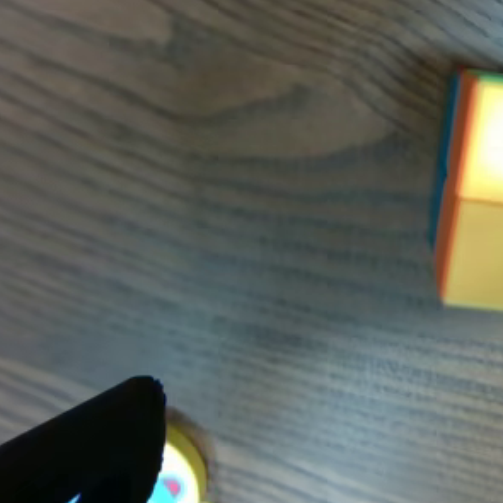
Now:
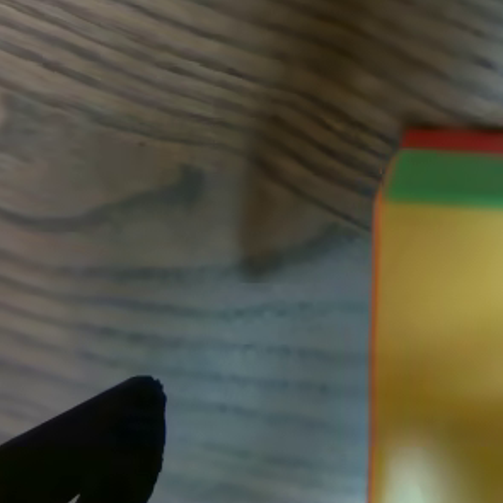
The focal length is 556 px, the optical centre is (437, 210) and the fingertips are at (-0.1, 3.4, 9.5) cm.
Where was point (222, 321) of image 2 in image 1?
[306, 202]
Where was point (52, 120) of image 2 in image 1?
[205, 42]
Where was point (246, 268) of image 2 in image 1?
[329, 163]
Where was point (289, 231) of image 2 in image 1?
[363, 136]
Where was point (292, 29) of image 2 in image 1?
out of view
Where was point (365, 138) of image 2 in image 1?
[425, 72]
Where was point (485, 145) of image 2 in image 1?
out of view
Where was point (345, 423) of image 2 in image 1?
[386, 287]
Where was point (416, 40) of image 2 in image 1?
[467, 6]
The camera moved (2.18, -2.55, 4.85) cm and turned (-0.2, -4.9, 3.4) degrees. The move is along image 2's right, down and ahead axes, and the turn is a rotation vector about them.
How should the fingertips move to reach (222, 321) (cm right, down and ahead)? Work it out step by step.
Same point in image 1: (306, 202)
Lens distortion: small
Corrected for the turn = (306, 202) rotated by (0.2, 4.9, -3.4) degrees = (355, 206)
Shift in x = 355 − 222 = 133 px
Pixels from centre = 355 − 437 = -82 px
Depth = (focal length × move right − pixels from centre × move ahead) ÷ shift = (556 × 2.18 − (-82) × 4.85) ÷ 133 = (1212.08 − (-397.7)) ÷ 133 = 1609.78 ÷ 133 = 12.1 cm
Right of the camera = (x − centre x) × depth ÷ focal length = (222 − 437) × 12.1 ÷ 556 = -4.7 cm
Down from the camera = (y − centre y) × depth ÷ focal length = (321 − 210) × 12.1 ÷ 556 = 2.4 cm
Offset = (right, down, depth) − fingertips = (-4.7, 2.4, 12.1) − (-0.1, 3.4, 9.5) = (-4.6, -1.0, 2.6) cm
Between the fingers? no
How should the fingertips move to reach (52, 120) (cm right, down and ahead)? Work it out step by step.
Same point in image 1: (205, 42)
Lens distortion: small
Corrected for the turn = (205, 42) rotated by (0.2, 4.9, -3.4) degrees = (250, 57)
Shift in x = 250 − 52 = 198 px
Pixels from centre = 250 − 437 = -187 px
Depth = (focal length × move right − pixels from centre × move ahead) ÷ shift = (556 × 2.18 − (-187) × 4.85) ÷ 198 = (1212.08 − (-906.95)) ÷ 198 = 2119.03 ÷ 198 = 10.7 cm
Right of the camera = (x − centre x) × depth ÷ focal length = (52 − 437) × 10.7 ÷ 556 = -7.4 cm
Down from the camera = (y − centre y) × depth ÷ focal length = (120 − 210) × 10.7 ÷ 556 = -1.7 cm
Offset = (right, down, depth) − fingertips = (-7.4, -1.7, 10.7) − (-0.1, 3.4, 9.5) = (-7.3, -5.1, 1.2) cm
Between the fingers? no
